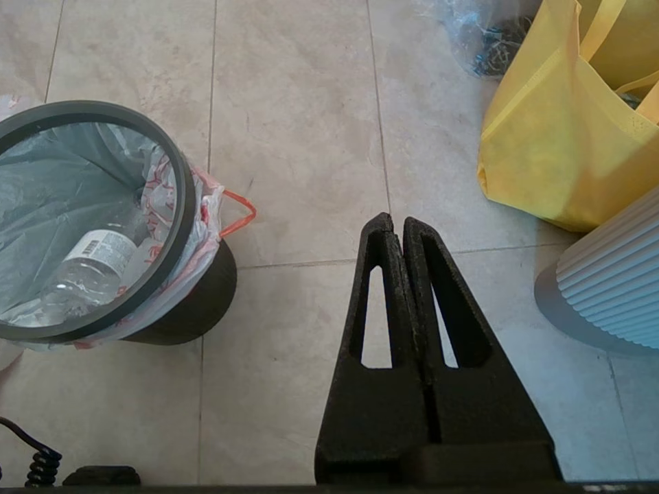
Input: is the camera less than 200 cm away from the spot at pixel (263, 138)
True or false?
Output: true
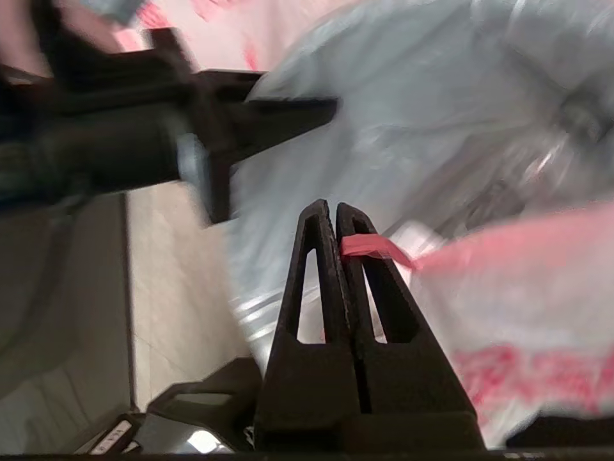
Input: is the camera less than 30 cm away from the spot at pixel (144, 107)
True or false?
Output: true
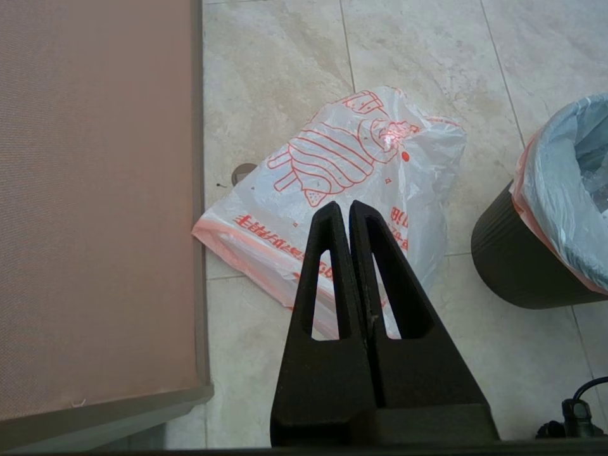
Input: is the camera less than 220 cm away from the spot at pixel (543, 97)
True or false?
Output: true
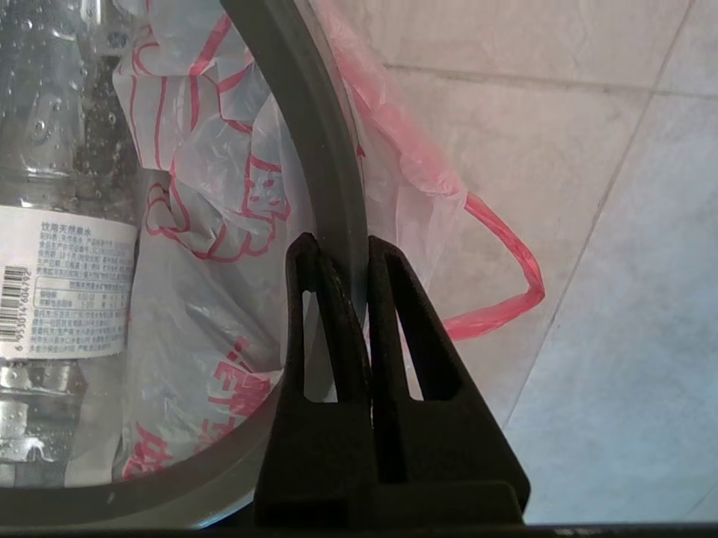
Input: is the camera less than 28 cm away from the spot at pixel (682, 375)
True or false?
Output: false
